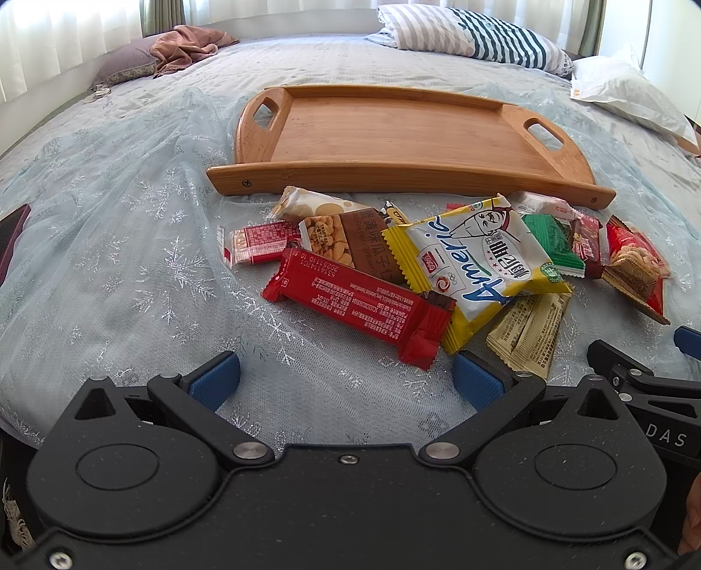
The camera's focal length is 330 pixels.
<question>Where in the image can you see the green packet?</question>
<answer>[554, 244]</answer>
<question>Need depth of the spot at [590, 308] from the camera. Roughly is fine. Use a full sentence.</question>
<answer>In camera coordinates, the spot at [590, 308] has a depth of 7 inches.</answer>
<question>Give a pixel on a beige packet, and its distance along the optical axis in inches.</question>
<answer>[532, 329], 6 inches</answer>
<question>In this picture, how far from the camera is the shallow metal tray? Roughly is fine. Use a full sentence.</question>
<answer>I'd need a view that shows the shallow metal tray, and this one doesn't.</answer>
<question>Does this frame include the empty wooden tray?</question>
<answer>yes</answer>
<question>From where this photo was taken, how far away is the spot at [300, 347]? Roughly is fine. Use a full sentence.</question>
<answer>In this image, the depth of the spot at [300, 347] is roughly 6 inches.</answer>
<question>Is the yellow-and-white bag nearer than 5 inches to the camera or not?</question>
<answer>no</answer>
